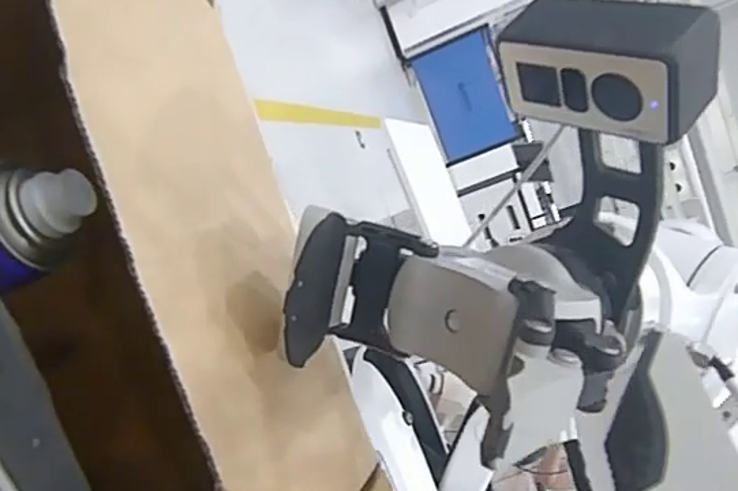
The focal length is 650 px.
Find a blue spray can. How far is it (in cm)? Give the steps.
Location: (17, 221)
Opposite edges: (12, 164), (47, 270)
Size in pixels = √((47 - 12)² + (270 - 164)²) = 112 px
True size ≈ 3.8 cm
Distance = focal length × true size / size in pixels = 650 × 3.8 / 112 = 22.1 cm
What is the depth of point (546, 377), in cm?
19.0
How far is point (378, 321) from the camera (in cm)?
25.9
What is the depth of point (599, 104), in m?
0.22
